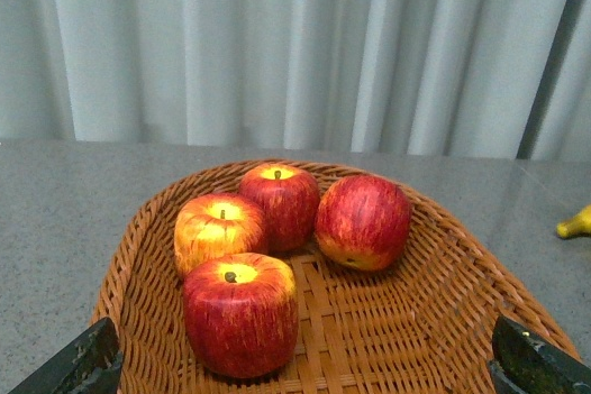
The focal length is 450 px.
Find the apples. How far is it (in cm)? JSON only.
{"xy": [241, 313], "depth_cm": 23.3}
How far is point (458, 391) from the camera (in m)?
0.255
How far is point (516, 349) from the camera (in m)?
0.088
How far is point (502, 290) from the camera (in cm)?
26.3
